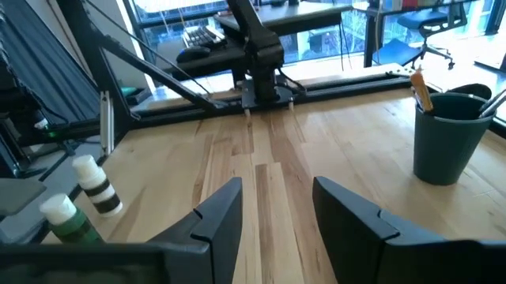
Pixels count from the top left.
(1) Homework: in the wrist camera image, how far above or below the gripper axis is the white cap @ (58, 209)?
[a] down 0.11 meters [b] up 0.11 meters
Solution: [a]
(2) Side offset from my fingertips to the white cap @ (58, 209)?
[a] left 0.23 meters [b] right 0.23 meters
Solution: [a]
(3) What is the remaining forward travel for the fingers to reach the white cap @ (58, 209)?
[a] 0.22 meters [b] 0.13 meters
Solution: [b]
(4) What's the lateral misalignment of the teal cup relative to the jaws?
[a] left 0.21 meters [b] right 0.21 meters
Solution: [b]
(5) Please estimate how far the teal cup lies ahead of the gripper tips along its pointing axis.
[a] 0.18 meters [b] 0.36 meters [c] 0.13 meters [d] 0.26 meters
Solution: [a]
